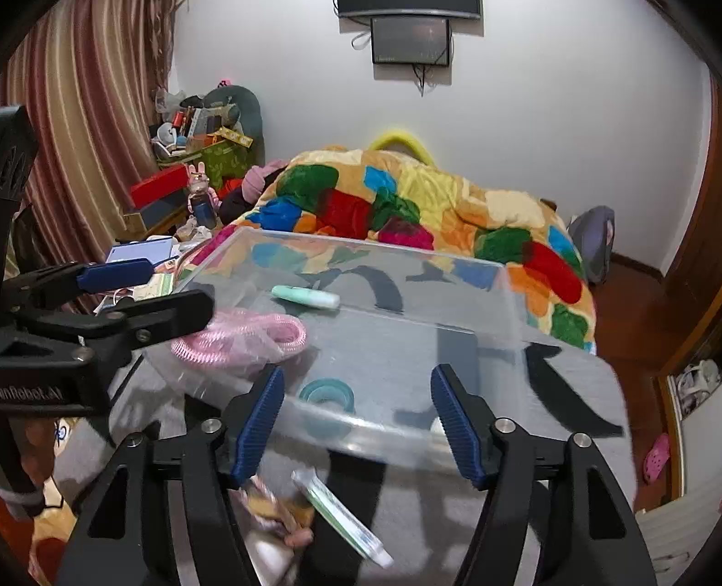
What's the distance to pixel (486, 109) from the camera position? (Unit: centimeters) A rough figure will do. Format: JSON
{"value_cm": 116}
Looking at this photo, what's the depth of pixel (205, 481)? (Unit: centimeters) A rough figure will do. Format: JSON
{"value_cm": 5}
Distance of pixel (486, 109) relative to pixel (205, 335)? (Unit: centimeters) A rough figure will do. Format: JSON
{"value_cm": 162}
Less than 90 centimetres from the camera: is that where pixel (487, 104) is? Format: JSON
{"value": false}
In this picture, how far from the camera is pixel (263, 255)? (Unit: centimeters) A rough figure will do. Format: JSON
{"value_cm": 28}
